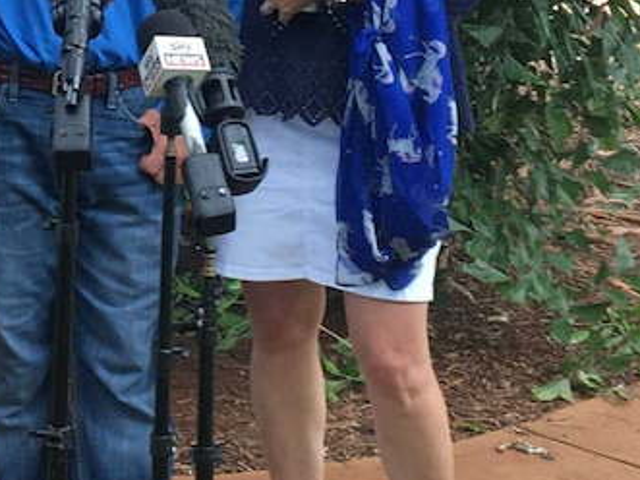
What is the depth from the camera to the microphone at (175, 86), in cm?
236.9
